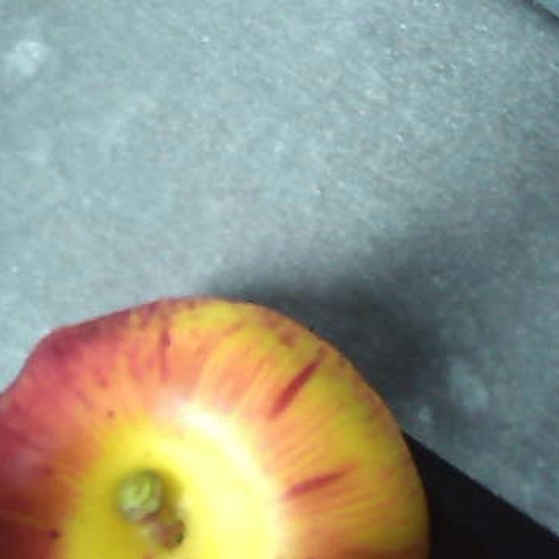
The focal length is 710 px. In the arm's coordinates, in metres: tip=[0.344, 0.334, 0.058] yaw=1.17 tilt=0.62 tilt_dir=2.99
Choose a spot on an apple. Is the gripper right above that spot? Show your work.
Apple: pixel (187, 493)
Going straight down, the gripper lands at: (186, 460)
Gap right in the image ≈ 0.006 m
Gap up in the image ≈ -0.004 m
Image right, in the arm's axes = (cos(yaw), sin(yaw)) = (cos(1.17), sin(1.17)) = (0.390, 0.921)
Image up, in the arm's axes = (-sin(yaw), cos(yaw)) = (-0.921, 0.390)
Move = gap right × image right + gap up × image up = 0.006 × (0.390, 0.921) + (-0.004) × (-0.921, 0.390) = (0.006, 0.004) m
Goal = tip + move = (0.344, 0.334) + (0.006, 0.004) = (0.350, 0.338) m
Distance to move = √(0.006² + 0.004²) = 0.007 m
Lined up (within 0.02 m)? 0.007 < 0.02, so yes
